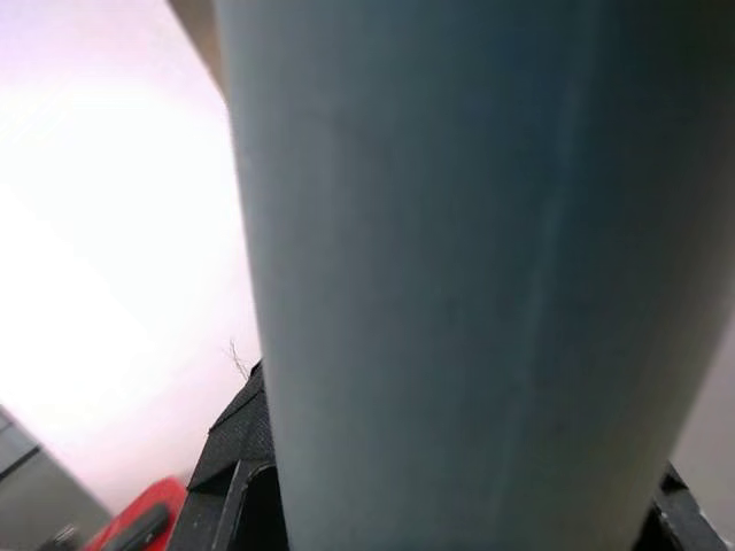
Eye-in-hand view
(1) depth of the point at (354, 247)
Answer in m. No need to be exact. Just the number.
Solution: 0.05
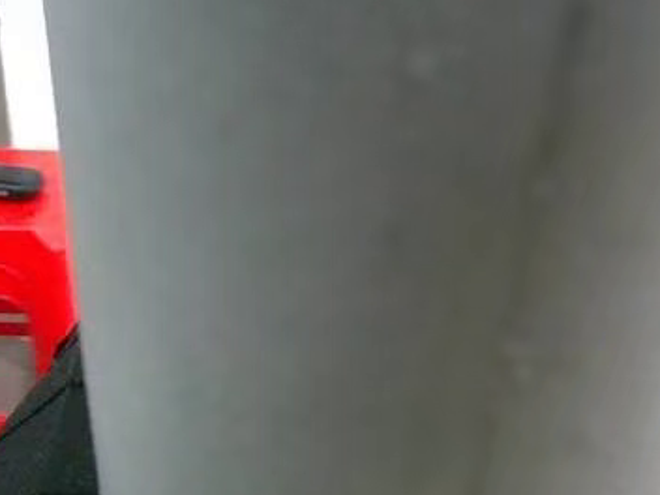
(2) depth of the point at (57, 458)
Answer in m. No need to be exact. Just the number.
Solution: 0.07
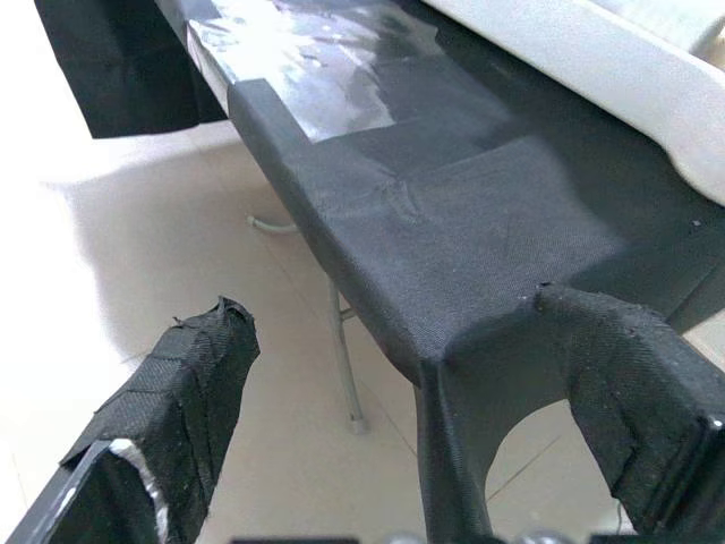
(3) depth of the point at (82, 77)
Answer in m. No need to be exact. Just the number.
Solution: 0.81
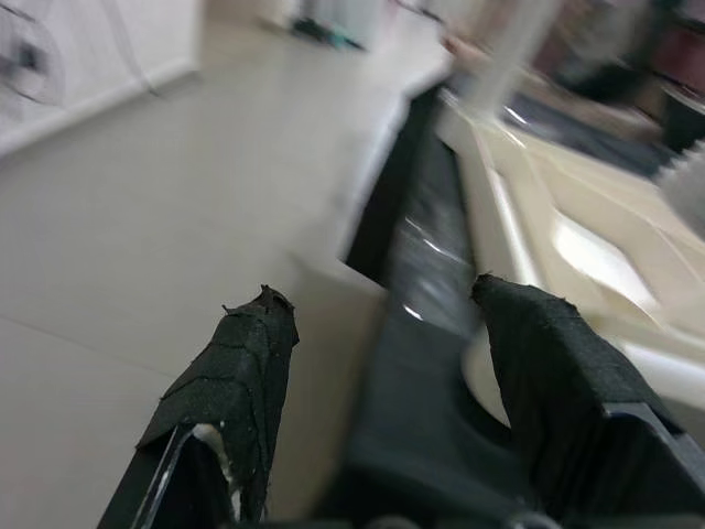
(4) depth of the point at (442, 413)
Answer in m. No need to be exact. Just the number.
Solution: 0.21
